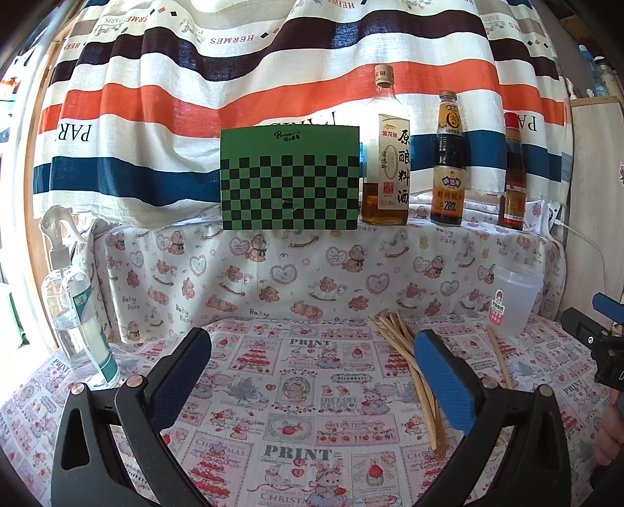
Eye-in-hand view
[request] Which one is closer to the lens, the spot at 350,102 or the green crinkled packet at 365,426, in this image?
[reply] I can't spot any green crinkled packet.
[request] Find a patterned tablecloth. Give the pixel, then the depth in mm.
[reply] 296,390, 218 millimeters
[request] What's the z-distance of the spot at 318,160 from the camera? In mm, please.
[reply] roughly 265 millimeters
